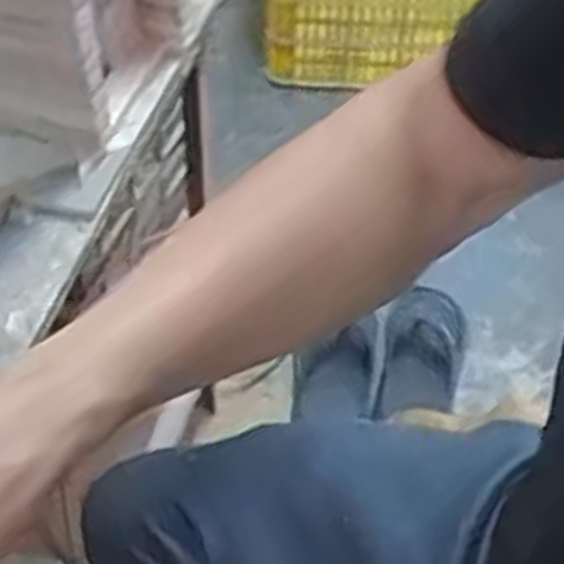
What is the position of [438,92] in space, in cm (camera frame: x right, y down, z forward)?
(7.1, -8.6, 45.8)

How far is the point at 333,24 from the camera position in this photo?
169.3 cm

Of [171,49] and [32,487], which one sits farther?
[171,49]

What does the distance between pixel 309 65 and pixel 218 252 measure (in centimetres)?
133.3

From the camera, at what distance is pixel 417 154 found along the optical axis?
18.34 inches

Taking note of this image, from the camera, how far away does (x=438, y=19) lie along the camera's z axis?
5.527 feet

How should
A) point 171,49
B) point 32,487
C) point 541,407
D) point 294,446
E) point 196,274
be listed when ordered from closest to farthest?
point 32,487 → point 196,274 → point 294,446 → point 171,49 → point 541,407

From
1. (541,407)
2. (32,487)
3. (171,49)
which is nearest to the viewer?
(32,487)

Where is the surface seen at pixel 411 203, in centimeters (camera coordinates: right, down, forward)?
(6.0, -3.7, 47.3)

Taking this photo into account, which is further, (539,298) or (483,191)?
(539,298)

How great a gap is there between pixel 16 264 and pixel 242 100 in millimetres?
1071

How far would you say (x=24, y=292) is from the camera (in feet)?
2.189

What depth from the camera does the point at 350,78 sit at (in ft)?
5.743

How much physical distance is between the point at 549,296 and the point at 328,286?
106.5 cm

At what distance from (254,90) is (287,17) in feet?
0.441

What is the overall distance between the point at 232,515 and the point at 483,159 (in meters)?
0.317

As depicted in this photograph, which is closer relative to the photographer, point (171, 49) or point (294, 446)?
point (294, 446)

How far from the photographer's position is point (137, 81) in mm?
784

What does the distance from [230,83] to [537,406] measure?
2.358ft

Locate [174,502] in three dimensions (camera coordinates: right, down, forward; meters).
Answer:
(-0.074, 0.151, 0.703)

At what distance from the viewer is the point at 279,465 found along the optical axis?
0.687 meters

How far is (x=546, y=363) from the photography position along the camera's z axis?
144.7 centimetres

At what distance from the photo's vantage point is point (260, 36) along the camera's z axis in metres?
1.686
